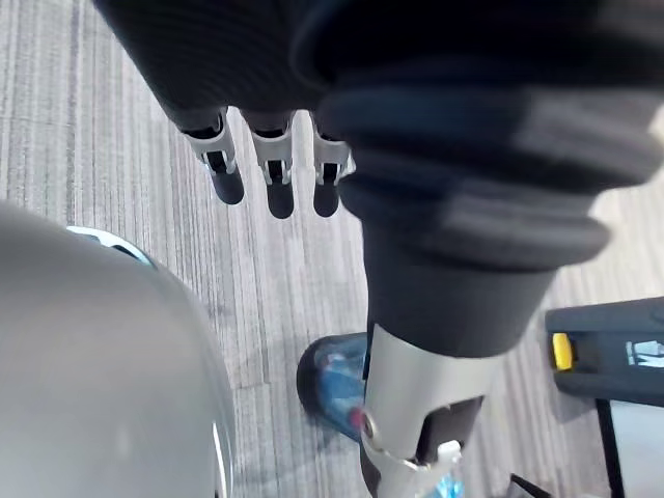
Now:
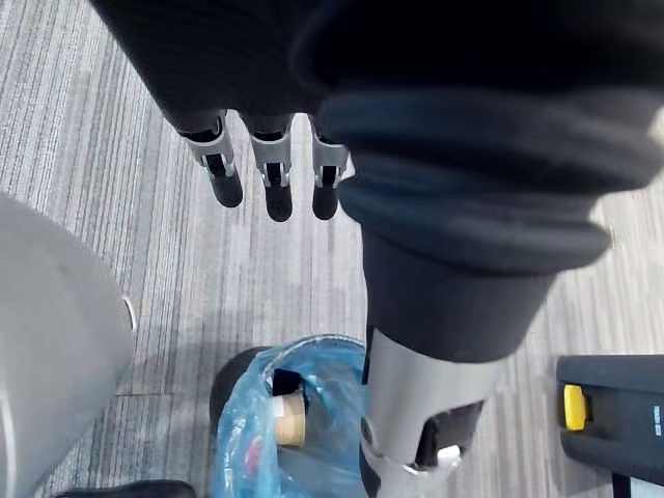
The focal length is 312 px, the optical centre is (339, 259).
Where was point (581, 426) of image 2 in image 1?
[569, 366]
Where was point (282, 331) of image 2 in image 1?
[339, 322]
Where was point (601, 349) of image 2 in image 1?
[577, 301]
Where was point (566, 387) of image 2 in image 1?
[555, 335]
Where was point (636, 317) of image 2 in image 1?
[602, 271]
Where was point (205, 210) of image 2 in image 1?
[267, 229]
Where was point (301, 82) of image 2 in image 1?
on the gripper
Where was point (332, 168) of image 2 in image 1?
on the gripper
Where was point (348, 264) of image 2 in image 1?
hidden
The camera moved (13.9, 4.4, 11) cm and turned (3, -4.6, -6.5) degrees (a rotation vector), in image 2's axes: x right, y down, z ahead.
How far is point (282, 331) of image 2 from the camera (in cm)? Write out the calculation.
Same point in image 1: (339, 322)
Lens distortion: small
With the camera's turn undone = (339, 322) rotated by (-3, 4.6, 6.5) degrees = (356, 340)
Disparity in x = 356 - 282 = 74 px
Pixels from centre = 356 - 339 = 17 px
Depth = (focal length * move right - pixels from centre * move ahead) / disparity = (312 * 13.9 - 17 * 11) / 74 = (4336.8 - 187) / 74 = 4149.8 / 74 = 56.1 cm
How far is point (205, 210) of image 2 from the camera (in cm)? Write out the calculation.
Same point in image 1: (267, 229)
Lens distortion: small
With the camera's turn undone = (267, 229) rotated by (-3, 4.6, 6.5) degrees = (296, 239)
Disparity in x = 296 - 205 = 91 px
Pixels from centre = 296 - 339 = -43 px
Depth = (focal length * move right - pixels from centre * move ahead) / disparity = (312 * 13.9 - (-43) * 11) / 91 = (4336.8 - (-473)) / 91 = 4809.8 / 91 = 52.9 cm
